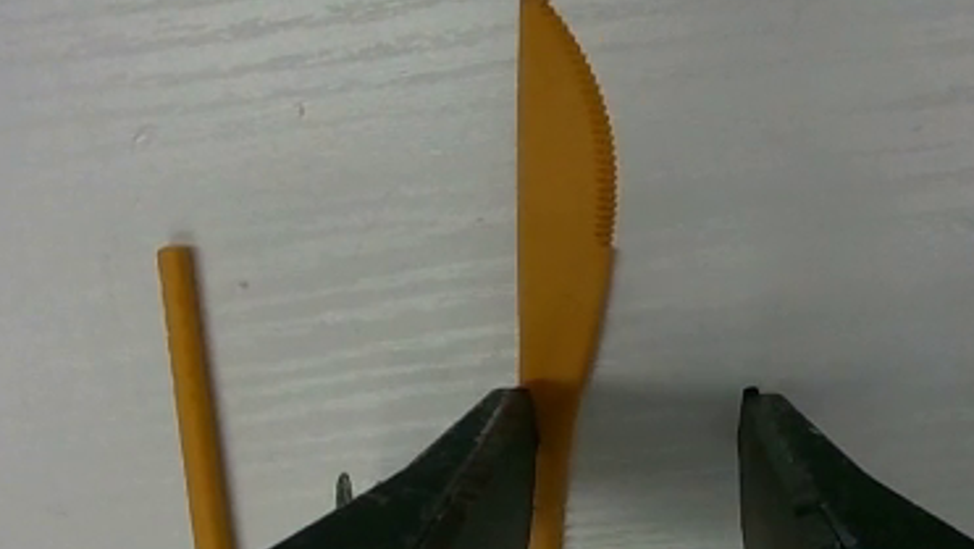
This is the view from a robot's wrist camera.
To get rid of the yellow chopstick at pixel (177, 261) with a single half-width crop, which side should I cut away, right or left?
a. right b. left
b

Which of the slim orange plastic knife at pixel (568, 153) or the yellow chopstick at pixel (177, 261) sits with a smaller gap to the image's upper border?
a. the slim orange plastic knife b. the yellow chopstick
a

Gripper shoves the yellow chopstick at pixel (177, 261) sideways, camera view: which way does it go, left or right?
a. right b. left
b

